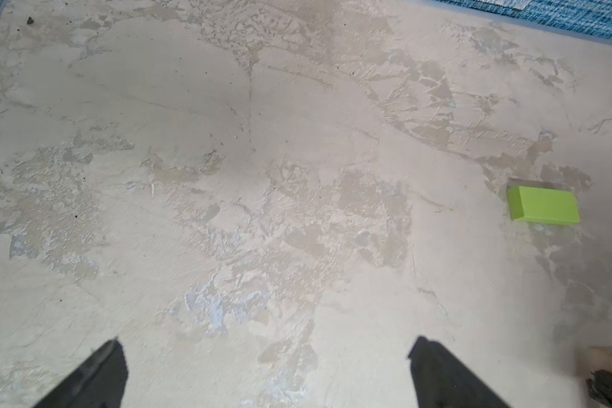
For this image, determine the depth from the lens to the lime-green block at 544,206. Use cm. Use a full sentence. The lime-green block at 544,206 sits 30.4cm from the camera.
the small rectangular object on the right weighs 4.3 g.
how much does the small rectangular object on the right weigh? 4.3 g
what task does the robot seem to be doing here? probably picking up a block
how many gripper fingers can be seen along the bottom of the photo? there are two gripper fingers.
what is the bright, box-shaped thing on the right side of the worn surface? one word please block
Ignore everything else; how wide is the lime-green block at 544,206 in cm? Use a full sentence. The physical width of the lime-green block at 544,206 comes out to 3.4cm.
